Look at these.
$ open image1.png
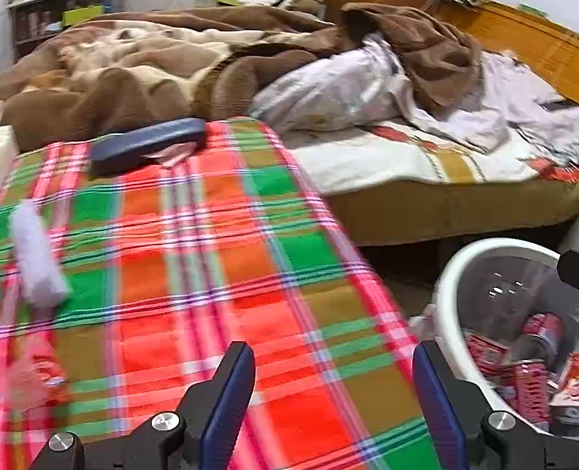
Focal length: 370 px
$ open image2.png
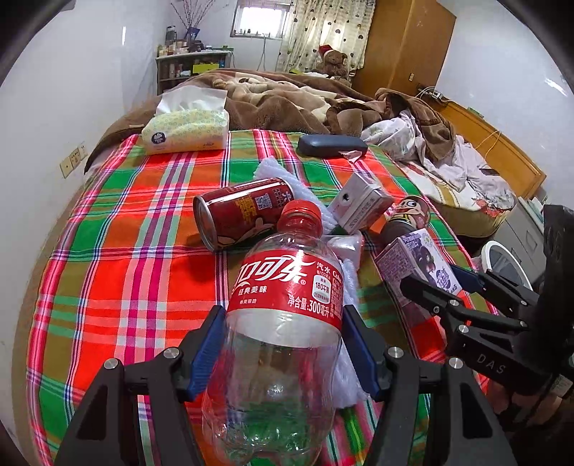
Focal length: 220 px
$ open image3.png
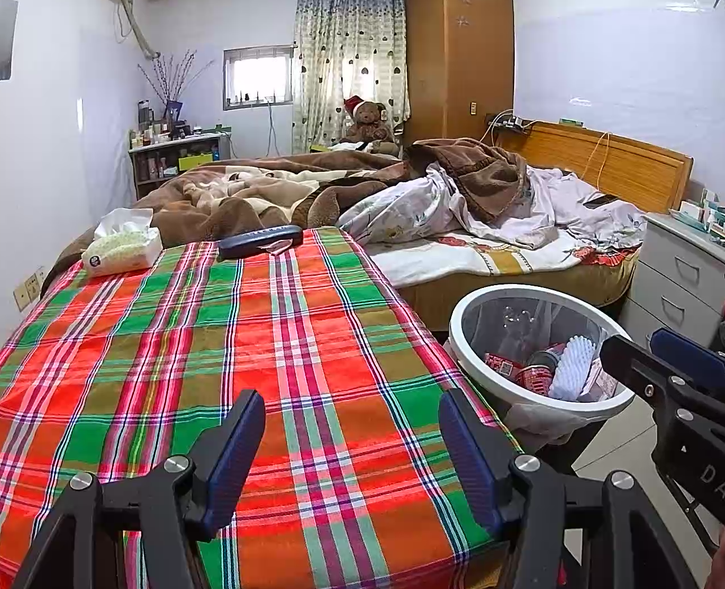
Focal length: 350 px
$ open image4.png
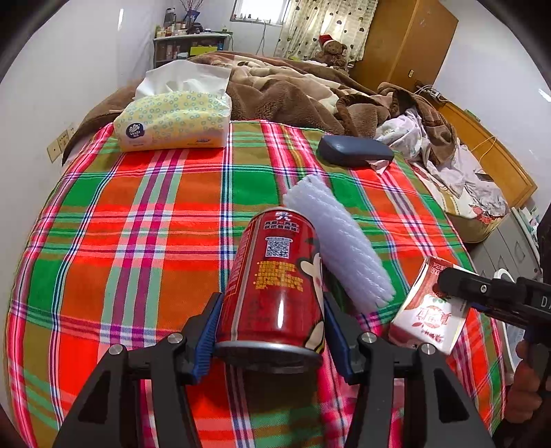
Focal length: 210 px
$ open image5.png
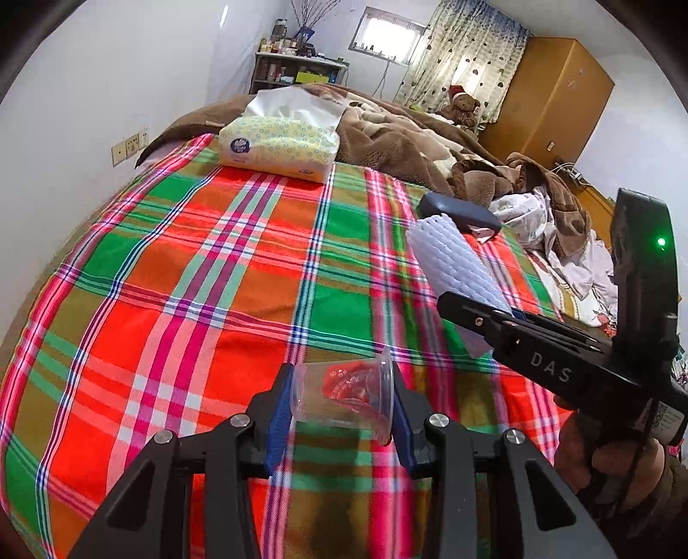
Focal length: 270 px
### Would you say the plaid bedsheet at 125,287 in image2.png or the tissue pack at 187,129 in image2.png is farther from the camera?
tissue pack

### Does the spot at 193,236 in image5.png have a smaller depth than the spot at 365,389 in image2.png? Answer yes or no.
No

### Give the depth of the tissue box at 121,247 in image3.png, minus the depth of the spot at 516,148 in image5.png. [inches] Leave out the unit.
-38.7

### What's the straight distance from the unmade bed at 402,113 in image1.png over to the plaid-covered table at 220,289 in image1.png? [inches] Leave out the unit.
29.8

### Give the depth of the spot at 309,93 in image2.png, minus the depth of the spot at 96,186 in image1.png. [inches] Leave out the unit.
13.1

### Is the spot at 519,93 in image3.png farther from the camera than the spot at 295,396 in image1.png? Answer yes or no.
Yes

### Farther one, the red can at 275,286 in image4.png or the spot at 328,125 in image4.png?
spot at 328,125 in image4.png

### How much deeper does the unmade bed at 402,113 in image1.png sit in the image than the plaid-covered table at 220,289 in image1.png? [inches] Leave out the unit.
23.3

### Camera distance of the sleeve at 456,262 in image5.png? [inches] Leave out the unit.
6.7

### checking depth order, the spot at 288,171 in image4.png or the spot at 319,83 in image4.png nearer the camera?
spot at 288,171 in image4.png

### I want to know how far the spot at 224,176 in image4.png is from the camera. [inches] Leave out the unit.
7.8

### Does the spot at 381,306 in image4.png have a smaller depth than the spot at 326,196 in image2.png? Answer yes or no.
Yes

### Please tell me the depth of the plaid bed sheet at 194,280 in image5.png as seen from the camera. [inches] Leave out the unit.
6.3

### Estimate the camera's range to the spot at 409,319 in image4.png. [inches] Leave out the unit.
4.3

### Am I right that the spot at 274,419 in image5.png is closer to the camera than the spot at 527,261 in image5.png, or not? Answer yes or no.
Yes

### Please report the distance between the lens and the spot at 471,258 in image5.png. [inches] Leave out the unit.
6.7

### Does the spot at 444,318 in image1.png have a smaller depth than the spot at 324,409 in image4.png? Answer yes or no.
No

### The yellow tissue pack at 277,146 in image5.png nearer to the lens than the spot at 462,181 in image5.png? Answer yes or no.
Yes

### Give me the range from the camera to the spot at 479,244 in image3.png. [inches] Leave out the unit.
37.1

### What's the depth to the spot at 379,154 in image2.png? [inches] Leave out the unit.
16.5

